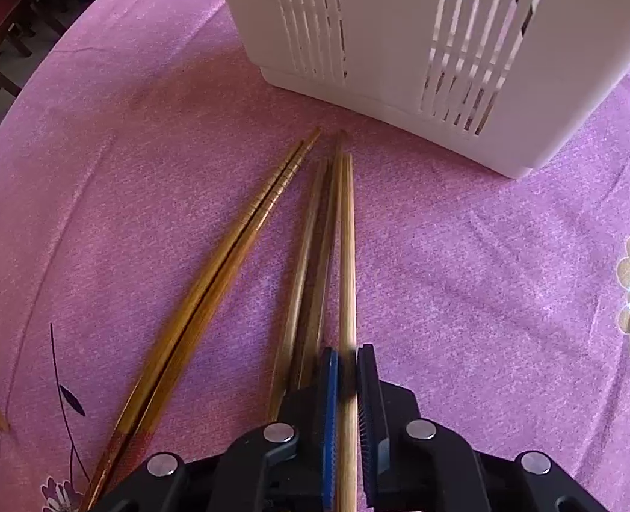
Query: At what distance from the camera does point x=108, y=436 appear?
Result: Approximately 13.4 centimeters
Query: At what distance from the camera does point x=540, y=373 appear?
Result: Approximately 11.8 centimeters
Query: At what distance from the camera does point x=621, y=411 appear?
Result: Approximately 10.7 centimeters
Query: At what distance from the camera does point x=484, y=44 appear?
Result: Approximately 8.2 centimeters
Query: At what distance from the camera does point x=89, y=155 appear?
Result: Approximately 17.2 centimeters
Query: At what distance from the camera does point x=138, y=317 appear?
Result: Approximately 14.5 centimeters
